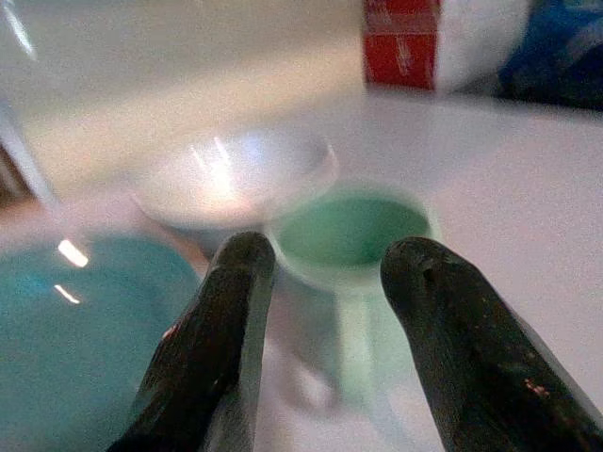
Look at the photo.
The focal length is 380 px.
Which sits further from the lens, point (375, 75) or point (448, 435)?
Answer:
Point (375, 75) is farther.
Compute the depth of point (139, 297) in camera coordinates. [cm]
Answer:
Roughly 25.3 centimeters.
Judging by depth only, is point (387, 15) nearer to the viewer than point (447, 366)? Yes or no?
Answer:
No.
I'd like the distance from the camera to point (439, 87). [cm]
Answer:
The depth is 62.5 centimeters.
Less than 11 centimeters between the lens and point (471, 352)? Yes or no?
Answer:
Yes.
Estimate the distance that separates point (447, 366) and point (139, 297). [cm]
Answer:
23.0 centimeters
